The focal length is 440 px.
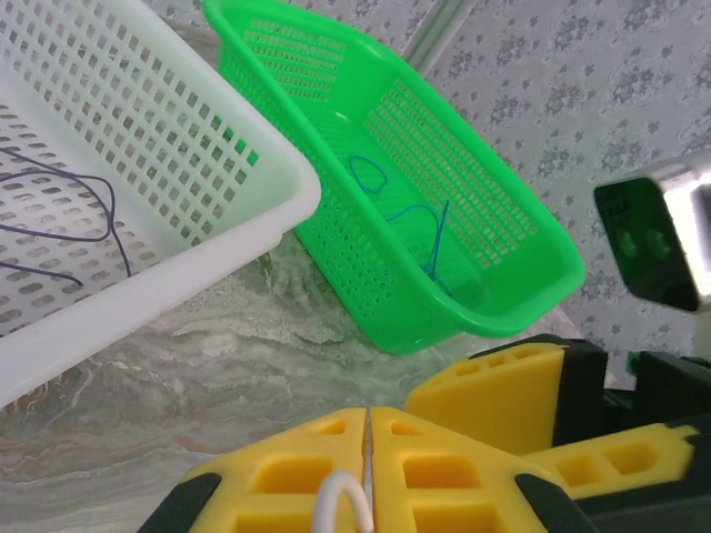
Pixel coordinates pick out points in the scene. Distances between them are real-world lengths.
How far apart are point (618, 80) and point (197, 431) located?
24.40 inches

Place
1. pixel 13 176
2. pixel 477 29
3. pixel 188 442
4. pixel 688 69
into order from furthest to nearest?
pixel 477 29 > pixel 688 69 > pixel 13 176 > pixel 188 442

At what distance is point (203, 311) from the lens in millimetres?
276

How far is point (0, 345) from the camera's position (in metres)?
0.11

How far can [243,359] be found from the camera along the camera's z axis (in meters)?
0.27

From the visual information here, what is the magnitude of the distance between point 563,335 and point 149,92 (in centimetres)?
48.0

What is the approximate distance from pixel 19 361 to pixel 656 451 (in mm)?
155

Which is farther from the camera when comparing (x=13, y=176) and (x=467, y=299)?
(x=467, y=299)

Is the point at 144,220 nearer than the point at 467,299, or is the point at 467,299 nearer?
the point at 144,220

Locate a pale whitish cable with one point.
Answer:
[338,480]

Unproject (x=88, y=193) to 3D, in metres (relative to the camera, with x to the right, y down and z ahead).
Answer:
(-0.176, -0.047, 0.279)

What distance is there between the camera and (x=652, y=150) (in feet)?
1.75

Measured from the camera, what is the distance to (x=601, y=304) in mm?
586

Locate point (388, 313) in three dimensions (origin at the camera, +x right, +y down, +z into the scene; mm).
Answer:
(19, 32, 300)

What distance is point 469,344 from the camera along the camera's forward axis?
40.3 centimetres

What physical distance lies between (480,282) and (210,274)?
0.36 meters

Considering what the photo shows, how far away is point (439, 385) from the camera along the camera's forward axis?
6.44 inches

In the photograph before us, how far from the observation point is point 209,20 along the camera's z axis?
0.33 m
